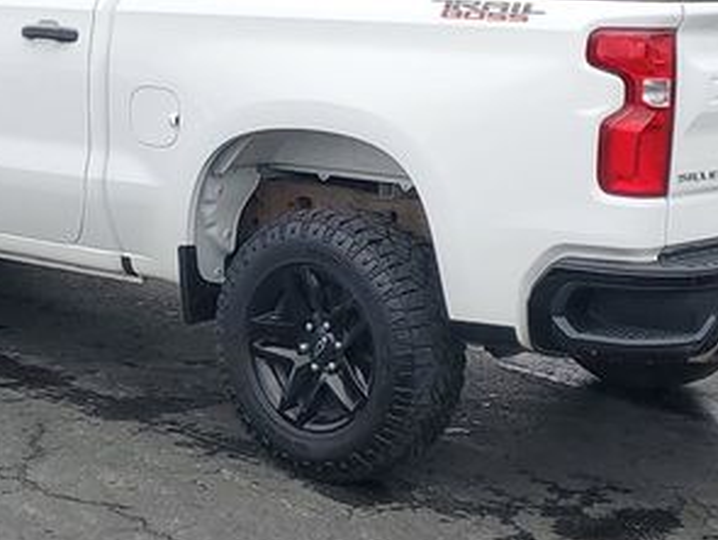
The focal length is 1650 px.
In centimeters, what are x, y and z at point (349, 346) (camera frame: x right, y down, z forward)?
(-3, 23, 491)

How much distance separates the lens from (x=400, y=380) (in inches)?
185

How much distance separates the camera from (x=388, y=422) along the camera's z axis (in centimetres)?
474

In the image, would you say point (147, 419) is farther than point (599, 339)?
Yes

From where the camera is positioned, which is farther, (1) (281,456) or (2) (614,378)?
(2) (614,378)

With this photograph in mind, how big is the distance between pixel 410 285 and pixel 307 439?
1.95 ft

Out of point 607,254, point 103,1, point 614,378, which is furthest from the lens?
point 614,378

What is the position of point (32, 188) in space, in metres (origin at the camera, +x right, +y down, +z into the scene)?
(-1.09, -0.27, 5.46)

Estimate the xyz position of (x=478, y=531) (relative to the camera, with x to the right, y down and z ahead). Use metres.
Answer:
(0.33, 0.74, 4.75)

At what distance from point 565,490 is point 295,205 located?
48.4 inches

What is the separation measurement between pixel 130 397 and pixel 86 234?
678mm

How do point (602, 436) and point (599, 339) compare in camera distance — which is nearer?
point (599, 339)

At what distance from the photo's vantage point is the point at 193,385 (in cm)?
598

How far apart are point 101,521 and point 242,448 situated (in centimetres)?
79

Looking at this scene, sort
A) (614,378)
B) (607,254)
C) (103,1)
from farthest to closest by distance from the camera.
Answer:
1. (614,378)
2. (103,1)
3. (607,254)

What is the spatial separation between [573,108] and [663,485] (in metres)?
1.50

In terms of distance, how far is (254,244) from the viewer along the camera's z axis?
502 centimetres

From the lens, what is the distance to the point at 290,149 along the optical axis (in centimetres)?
513

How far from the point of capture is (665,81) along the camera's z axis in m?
4.24

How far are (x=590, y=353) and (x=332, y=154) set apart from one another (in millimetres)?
1076

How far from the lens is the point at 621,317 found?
4.40 metres

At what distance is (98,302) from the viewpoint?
7.08 m

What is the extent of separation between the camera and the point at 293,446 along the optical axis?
4964 millimetres
